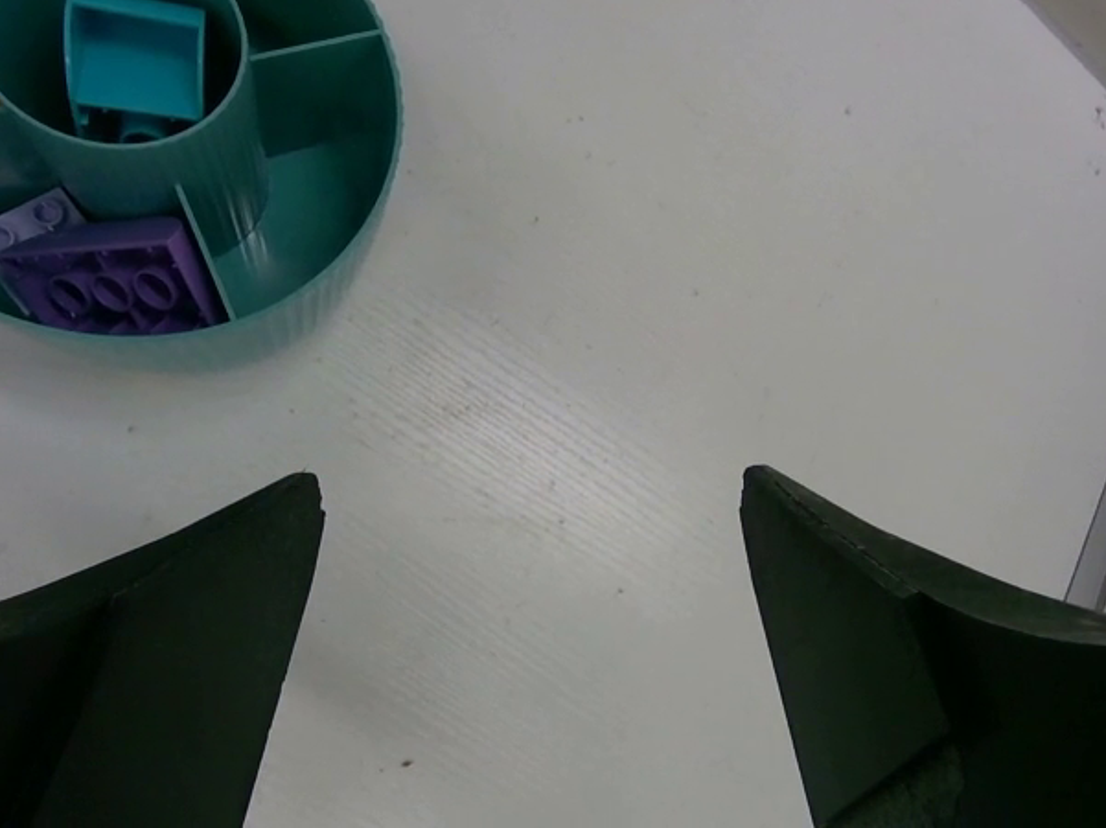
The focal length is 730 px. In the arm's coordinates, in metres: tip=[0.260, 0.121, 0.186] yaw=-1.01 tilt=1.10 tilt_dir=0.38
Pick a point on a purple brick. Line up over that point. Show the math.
Purple brick: pixel (120, 276)
Going straight down, the gripper lands at: (415, 511)
Offset right in the image ≈ -0.097 m
Offset up in the image ≈ 0.063 m
Image right, in the arm's axes = (cos(yaw), sin(yaw)) = (cos(-1.01), sin(-1.01)) = (0.532, -0.847)
Image up, in the arm's axes = (-sin(yaw), cos(yaw)) = (0.847, 0.532)
Move = offset right × image right + offset up × image up = -0.097 × (0.532, -0.847) + 0.063 × (0.847, 0.532) = (0.002, 0.116) m
Goal = tip + move = (0.260, 0.121) + (0.002, 0.116) = (0.262, 0.237) m
Length of the move = √(0.002² + 0.116²) = 0.116 m
Lined up to begin with (within 0.02 m)? 0.116 ≥ 0.02, so no
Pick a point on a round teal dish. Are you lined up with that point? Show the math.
Round teal dish: pixel (304, 87)
Going straight down, the gripper lands at: (415, 511)
Offset right in the image ≈ -0.051 m
Offset up in the image ≈ 0.135 m
Image right, in the arm's axes = (cos(yaw), sin(yaw)) = (cos(-1.01), sin(-1.01)) = (0.532, -0.847)
Image up, in the arm's axes = (-sin(yaw), cos(yaw)) = (0.847, 0.532)
Move = offset right × image right + offset up × image up = -0.051 × (0.532, -0.847) + 0.135 × (0.847, 0.532) = (0.087, 0.115) m
Goal = tip + move = (0.260, 0.121) + (0.087, 0.115) = (0.347, 0.236) m
Length of the move = √(0.087² + 0.115²) = 0.144 m
Lined up (within 0.02 m)? 0.144 ≥ 0.02, so no
